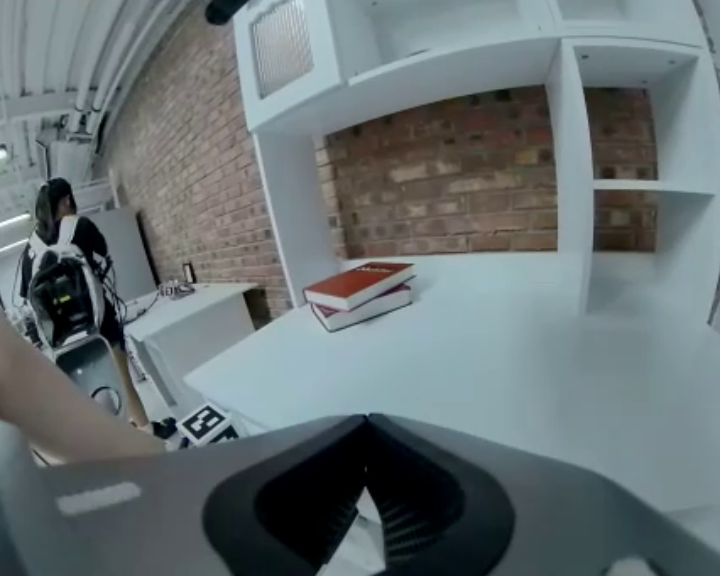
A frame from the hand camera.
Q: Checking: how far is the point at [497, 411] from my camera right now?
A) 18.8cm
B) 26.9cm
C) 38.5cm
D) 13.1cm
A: B) 26.9cm
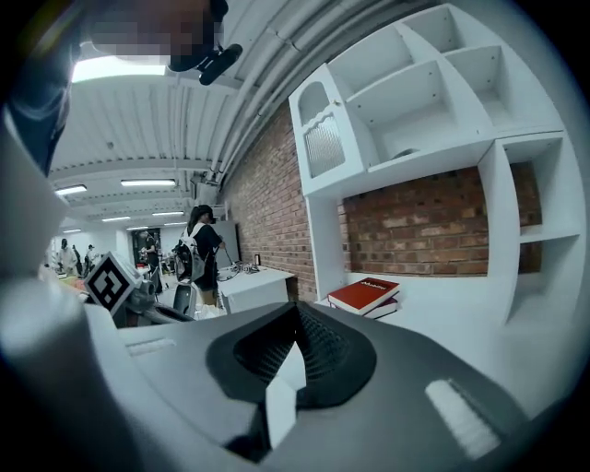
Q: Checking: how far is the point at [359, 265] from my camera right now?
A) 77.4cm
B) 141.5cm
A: A) 77.4cm
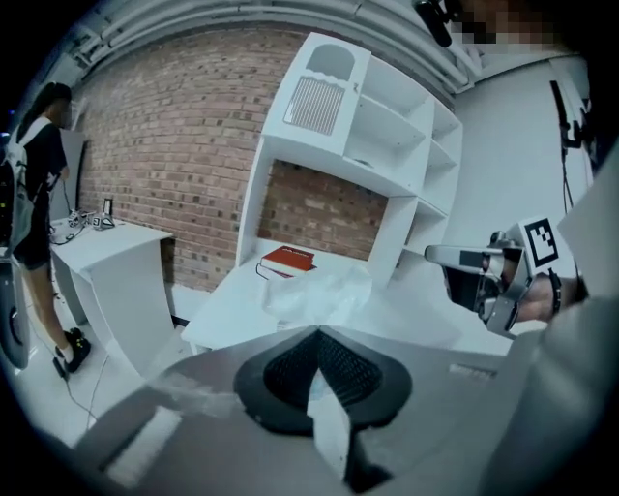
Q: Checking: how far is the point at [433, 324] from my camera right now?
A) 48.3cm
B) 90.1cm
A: A) 48.3cm
